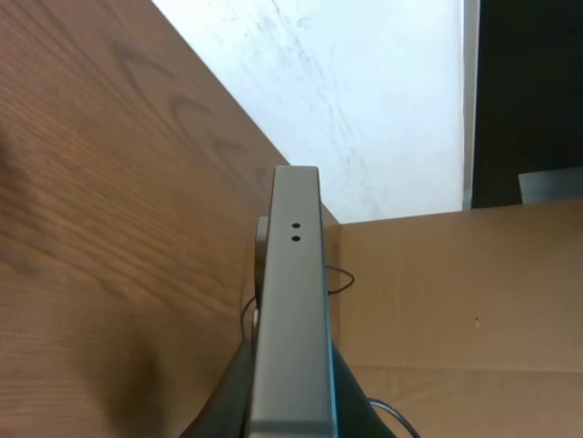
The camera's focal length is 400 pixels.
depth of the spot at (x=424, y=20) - 0.501 m
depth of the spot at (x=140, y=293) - 0.422 m
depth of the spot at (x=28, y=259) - 0.312 m
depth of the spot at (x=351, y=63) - 0.581 m
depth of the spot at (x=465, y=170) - 0.897 m
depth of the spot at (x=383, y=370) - 1.030 m
